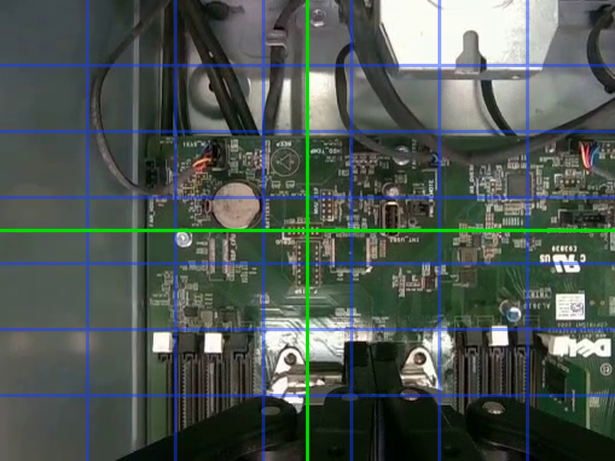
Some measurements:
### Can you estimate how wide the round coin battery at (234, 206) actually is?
22 mm

